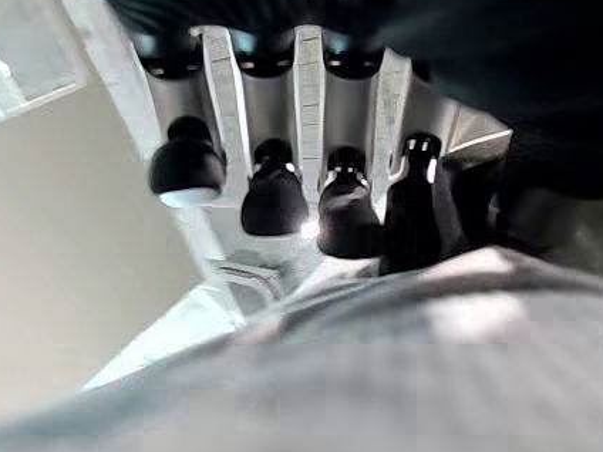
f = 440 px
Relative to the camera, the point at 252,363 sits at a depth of 3.2 in.
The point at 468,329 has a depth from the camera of 3.0 in.
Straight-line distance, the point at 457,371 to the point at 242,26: 2.8 in.
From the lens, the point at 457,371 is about 2.6 in away.
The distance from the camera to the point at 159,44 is 4.1 in.
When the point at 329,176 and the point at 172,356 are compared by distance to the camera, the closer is the point at 172,356.
